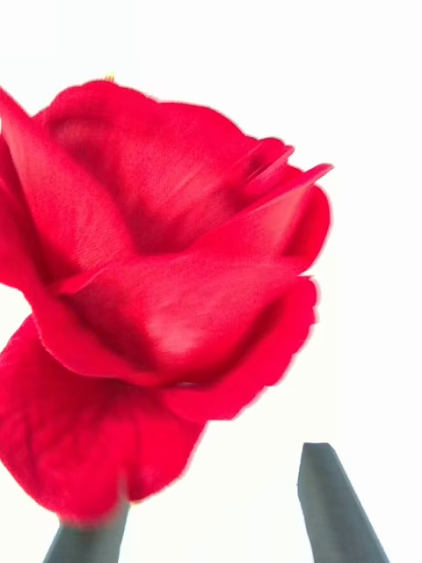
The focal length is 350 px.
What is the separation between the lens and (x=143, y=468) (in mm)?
59
